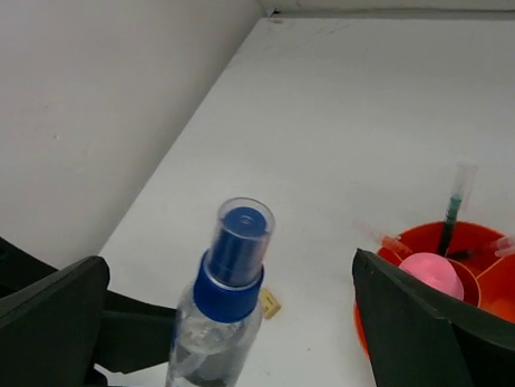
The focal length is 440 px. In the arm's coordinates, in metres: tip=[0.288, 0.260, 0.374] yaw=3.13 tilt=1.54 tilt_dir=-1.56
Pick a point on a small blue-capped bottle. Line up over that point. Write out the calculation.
Small blue-capped bottle: pixel (219, 315)
Where the gripper would land: (229, 263)
Error right in the picture ≈ -0.007 m
Error up in the picture ≈ -0.015 m
Picture right, in the arm's axes = (cos(yaw), sin(yaw)) = (cos(3.13), sin(3.13)) = (-1.000, 0.012)
Picture up, in the arm's axes = (-sin(yaw), cos(yaw)) = (-0.012, -1.000)
Move = error right × picture right + error up × picture up = -0.007 × (-1.000, 0.012) + (-0.015) × (-0.012, -1.000) = (0.007, 0.015) m
Target = tip + move = (0.288, 0.260) + (0.007, 0.015) = (0.295, 0.275) m
Length of the move = √(0.007² + 0.015²) = 0.017 m
Lined up before moving (within 0.02 m)? 0.017 < 0.02, so yes
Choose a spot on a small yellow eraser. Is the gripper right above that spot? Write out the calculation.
Small yellow eraser: pixel (269, 302)
Where the gripper would land: (229, 263)
Error right in the picture ≈ -0.167 m, ignoring height (the point only appears right of the landing spot because of the viewpoint)
Error up in the picture ≈ 0.160 m, ignoring height (the point only appears below the landing spot because of the viewpoint)
Picture right, in the arm's axes = (cos(yaw), sin(yaw)) = (cos(3.13), sin(3.13)) = (-1.000, 0.012)
Picture up, in the arm's axes = (-sin(yaw), cos(yaw)) = (-0.012, -1.000)
Move = error right × picture right + error up × picture up = -0.167 × (-1.000, 0.012) + 0.160 × (-0.012, -1.000) = (0.165, -0.162) m
Target = tip + move = (0.288, 0.260) + (0.165, -0.162) = (0.453, 0.098) m
Length of the move = √(0.165² + (-0.162)²) = 0.231 m
Lined up (within 0.02 m)? 0.231 ≥ 0.02, so no
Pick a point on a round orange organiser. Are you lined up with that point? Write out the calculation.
Round orange organiser: pixel (508, 287)
Where the gripper would land: (229, 263)
Error right in the picture ≈ 0.083 m
Error up in the picture ≈ 0.096 m, ignoring height (the point only appears below the landing spot because of the viewpoint)
Picture right, in the arm's axes = (cos(yaw), sin(yaw)) = (cos(3.13), sin(3.13)) = (-1.000, 0.012)
Picture up, in the arm's axes = (-sin(yaw), cos(yaw)) = (-0.012, -1.000)
Move = error right × picture right + error up × picture up = 0.083 × (-1.000, 0.012) + 0.096 × (-0.012, -1.000) = (-0.084, -0.095) m
Target = tip + move = (0.288, 0.260) + (-0.084, -0.095) = (0.204, 0.165) m
Length of the move = √((-0.084)² + (-0.095)²) = 0.127 m
Lined up (within 0.02 m)? 0.127 ≥ 0.02, so no
